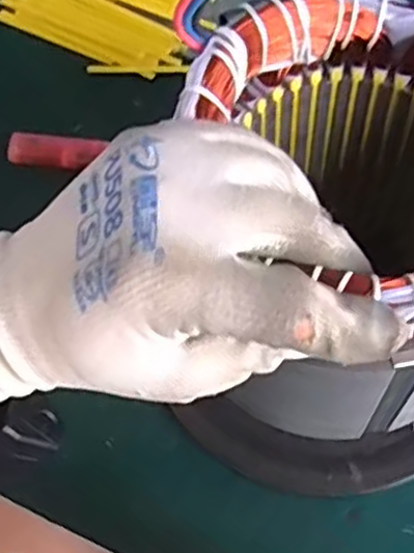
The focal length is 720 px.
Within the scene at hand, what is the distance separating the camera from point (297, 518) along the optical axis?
364mm

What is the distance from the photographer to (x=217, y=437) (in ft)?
1.253

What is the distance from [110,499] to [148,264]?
0.220m

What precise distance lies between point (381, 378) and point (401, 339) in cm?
3.7

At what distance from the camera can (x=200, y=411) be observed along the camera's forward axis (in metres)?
0.384

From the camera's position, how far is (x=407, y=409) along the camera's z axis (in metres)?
0.342

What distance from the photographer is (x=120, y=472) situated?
1.261 ft

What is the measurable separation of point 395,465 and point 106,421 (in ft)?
0.511

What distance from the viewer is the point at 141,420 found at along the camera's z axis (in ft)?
1.280

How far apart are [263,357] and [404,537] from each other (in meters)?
0.186

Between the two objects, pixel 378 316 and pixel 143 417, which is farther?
pixel 143 417

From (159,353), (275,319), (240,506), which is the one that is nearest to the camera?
(275,319)

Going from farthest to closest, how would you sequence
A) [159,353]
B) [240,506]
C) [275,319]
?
[240,506] > [159,353] > [275,319]

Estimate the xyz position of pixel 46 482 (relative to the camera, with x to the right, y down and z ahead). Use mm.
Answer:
(-85, 109, 384)

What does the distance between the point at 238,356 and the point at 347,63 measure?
147 mm

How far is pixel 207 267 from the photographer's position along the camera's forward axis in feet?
0.649

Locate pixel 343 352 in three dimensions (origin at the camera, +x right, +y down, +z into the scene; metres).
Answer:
(0.041, 0.022, 0.210)

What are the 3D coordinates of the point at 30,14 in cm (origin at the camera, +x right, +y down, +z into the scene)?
(-12.1, -18.1, 54.2)

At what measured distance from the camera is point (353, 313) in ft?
0.681

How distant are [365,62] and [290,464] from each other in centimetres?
20.0

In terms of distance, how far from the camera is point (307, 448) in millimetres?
372

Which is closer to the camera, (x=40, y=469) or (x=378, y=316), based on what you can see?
(x=378, y=316)

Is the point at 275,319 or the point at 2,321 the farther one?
the point at 2,321
